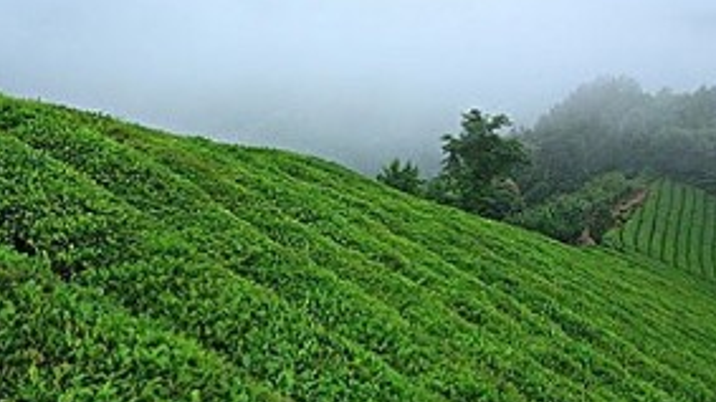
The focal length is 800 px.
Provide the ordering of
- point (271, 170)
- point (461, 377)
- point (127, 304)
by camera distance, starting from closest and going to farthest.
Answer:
point (127, 304) → point (461, 377) → point (271, 170)

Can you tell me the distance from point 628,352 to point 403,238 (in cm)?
551

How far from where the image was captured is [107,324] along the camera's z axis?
25.2 feet

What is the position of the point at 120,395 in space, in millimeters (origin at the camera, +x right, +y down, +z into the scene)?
(-2000, 1636, 6555)

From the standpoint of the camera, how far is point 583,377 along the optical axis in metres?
14.3

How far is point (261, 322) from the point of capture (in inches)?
384

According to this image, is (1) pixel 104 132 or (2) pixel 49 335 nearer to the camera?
(2) pixel 49 335

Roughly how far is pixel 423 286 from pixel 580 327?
184 inches

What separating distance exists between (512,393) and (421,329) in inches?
66.3

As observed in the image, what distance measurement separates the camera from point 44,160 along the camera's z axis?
12331 mm

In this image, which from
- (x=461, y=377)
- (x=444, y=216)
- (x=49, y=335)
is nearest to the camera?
(x=49, y=335)

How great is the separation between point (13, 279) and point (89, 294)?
850 mm

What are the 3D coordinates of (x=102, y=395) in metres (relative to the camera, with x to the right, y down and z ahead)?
(-2.11, 1.60, 6.42)

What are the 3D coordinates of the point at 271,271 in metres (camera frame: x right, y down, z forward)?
(-1.29, 1.05, 11.73)

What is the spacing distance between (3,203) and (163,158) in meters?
5.36

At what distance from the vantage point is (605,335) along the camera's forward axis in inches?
702

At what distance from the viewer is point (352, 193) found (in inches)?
903

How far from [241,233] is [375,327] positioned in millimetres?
2722

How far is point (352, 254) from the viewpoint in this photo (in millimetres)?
14806

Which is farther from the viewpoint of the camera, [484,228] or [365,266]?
[484,228]

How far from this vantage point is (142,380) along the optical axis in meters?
6.91

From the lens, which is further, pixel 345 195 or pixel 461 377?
pixel 345 195

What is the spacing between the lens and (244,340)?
30.2ft
